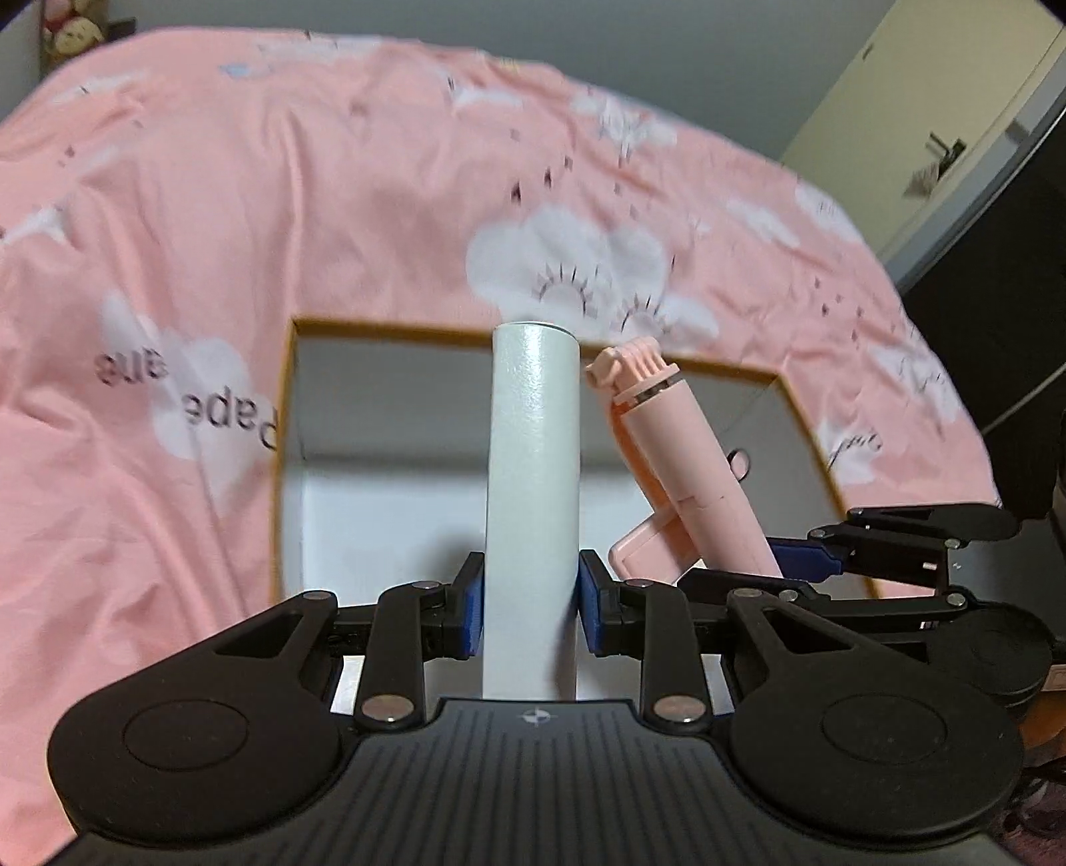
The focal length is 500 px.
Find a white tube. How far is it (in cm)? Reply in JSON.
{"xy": [533, 480], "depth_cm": 13.0}
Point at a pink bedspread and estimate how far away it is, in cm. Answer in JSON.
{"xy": [200, 234], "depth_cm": 23.4}
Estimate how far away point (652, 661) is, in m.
0.072
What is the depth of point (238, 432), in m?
0.243
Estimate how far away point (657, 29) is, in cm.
137.2
